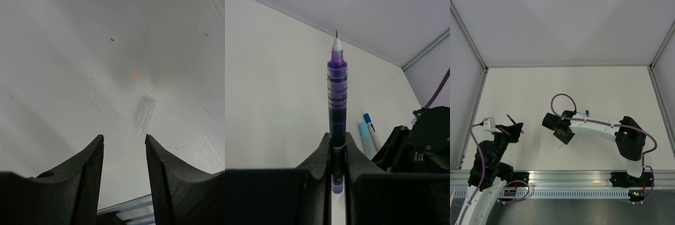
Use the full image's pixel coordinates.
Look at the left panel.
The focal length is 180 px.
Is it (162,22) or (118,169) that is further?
(118,169)

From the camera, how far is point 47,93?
0.718 ft

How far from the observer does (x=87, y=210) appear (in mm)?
84

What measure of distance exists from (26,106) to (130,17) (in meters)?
0.166

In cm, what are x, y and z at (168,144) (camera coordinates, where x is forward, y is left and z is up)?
(21.9, -6.8, -3.9)

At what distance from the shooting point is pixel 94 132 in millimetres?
235

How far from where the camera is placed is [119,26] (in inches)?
6.38

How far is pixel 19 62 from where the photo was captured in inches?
8.09

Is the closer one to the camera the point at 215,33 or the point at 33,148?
the point at 215,33

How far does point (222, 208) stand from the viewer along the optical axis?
35 mm

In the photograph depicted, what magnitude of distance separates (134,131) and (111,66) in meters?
0.082

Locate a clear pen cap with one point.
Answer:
[144, 113]

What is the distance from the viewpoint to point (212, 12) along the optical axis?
139 mm

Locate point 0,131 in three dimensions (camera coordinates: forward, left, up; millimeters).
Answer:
(275, 161, -28)

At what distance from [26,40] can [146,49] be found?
122 mm

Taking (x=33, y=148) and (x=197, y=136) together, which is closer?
(x=197, y=136)

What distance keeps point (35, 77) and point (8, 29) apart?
0.169 feet

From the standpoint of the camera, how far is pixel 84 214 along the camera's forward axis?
0.079 m
